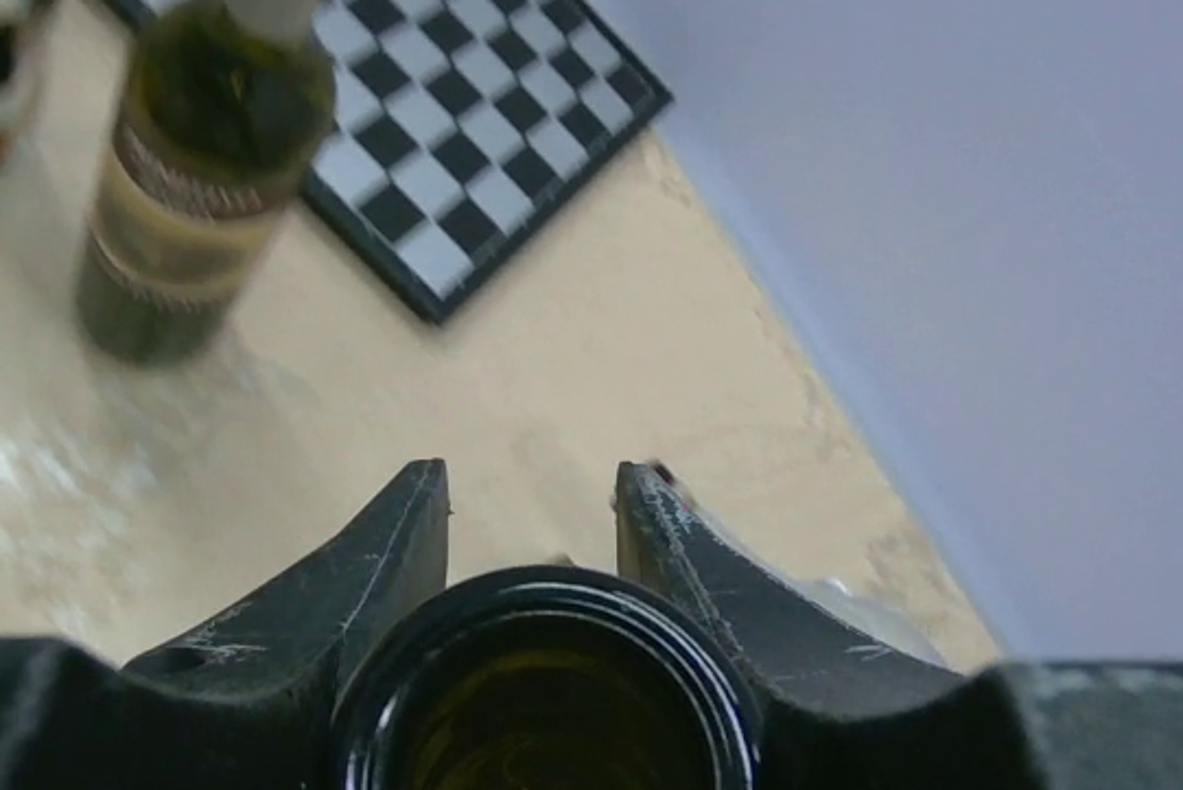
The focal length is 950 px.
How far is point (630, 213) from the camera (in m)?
0.687
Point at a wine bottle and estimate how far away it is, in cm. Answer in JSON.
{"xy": [232, 90], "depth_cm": 31.2}
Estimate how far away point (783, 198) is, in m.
0.715
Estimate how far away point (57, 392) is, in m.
0.442
